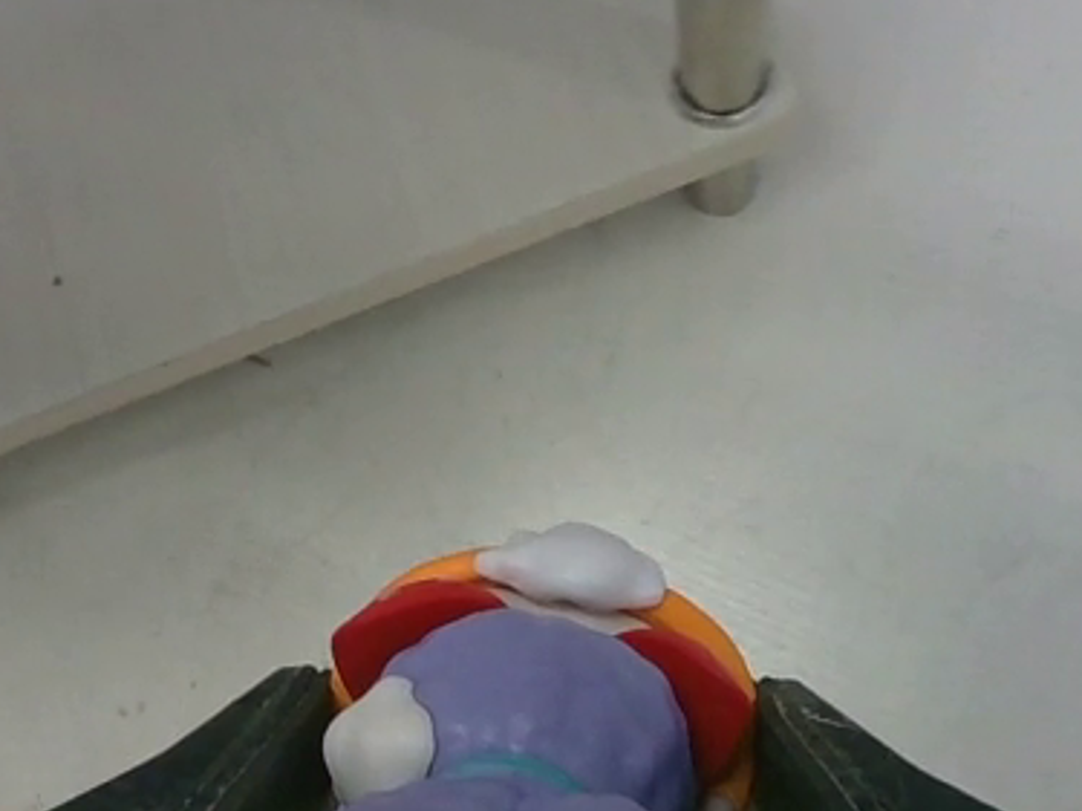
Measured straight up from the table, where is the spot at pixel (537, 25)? ~6.4 centimetres
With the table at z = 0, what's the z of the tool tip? ~22.1 centimetres
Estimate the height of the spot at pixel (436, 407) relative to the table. ~0.0 centimetres
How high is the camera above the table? ~36.9 centimetres
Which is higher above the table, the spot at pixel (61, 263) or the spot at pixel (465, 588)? the spot at pixel (465, 588)
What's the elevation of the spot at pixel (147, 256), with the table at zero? ~6.4 centimetres
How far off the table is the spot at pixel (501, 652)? ~25.4 centimetres
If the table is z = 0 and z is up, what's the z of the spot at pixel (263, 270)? ~6.4 centimetres
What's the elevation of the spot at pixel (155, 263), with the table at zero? ~6.4 centimetres
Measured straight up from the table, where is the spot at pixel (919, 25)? ~0.0 centimetres
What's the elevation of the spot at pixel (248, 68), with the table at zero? ~6.4 centimetres
